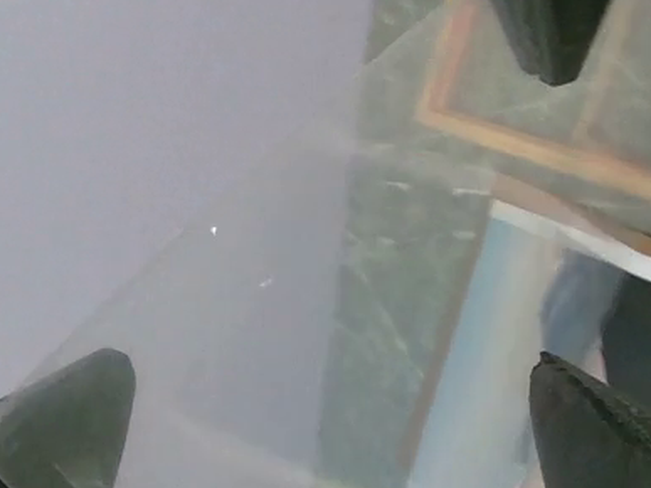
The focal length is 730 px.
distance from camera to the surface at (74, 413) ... 12.0 centimetres
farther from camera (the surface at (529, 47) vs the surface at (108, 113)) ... the surface at (108, 113)
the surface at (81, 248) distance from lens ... 66.1 centimetres
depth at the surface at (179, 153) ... 70.2 centimetres
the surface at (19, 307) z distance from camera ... 63.6 centimetres
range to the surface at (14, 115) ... 61.6 centimetres
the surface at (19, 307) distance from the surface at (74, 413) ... 56.3 centimetres
